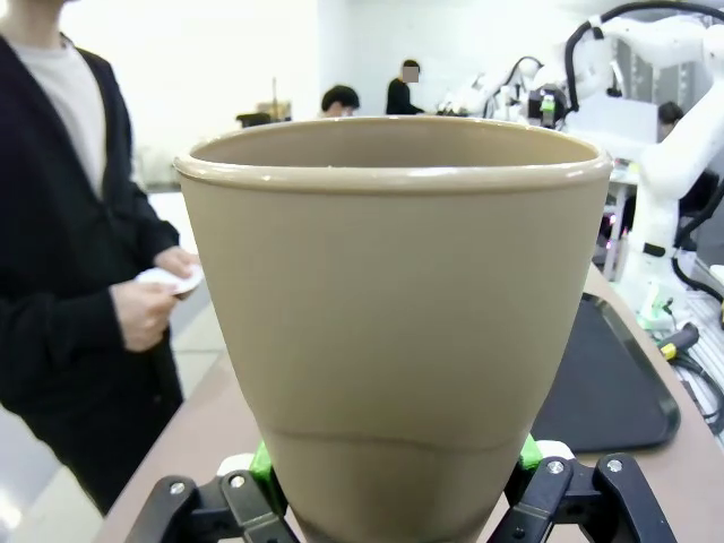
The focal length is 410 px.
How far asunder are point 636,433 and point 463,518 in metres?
0.371

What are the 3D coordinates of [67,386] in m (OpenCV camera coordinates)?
(-0.386, 0.142, 0.431)

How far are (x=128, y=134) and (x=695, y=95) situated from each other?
4.457 meters

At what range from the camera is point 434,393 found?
0.065 meters

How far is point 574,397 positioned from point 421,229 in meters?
0.440

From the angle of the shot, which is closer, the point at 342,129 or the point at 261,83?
the point at 342,129

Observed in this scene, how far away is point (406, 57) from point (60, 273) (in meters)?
4.959

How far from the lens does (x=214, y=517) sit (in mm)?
82

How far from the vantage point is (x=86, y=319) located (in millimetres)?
418

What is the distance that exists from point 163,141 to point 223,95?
1081 millimetres

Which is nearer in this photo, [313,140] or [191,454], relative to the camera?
[313,140]

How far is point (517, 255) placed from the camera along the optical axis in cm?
5.4

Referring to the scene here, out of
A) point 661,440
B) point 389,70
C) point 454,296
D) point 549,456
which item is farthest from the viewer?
point 389,70

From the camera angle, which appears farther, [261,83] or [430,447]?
[261,83]

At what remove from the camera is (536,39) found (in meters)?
3.936

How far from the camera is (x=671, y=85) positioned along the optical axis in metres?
3.058

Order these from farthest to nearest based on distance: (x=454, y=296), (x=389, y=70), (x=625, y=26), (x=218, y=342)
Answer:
(x=389, y=70) → (x=218, y=342) → (x=625, y=26) → (x=454, y=296)

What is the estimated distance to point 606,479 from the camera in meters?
0.079

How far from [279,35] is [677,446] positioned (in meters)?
4.535

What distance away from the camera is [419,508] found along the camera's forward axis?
0.083m

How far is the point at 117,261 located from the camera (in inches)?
19.60

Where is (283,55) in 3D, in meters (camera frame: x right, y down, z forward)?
(-0.817, -2.326, 3.841)

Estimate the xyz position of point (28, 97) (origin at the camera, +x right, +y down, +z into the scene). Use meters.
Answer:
(-0.417, -0.226, 0.356)
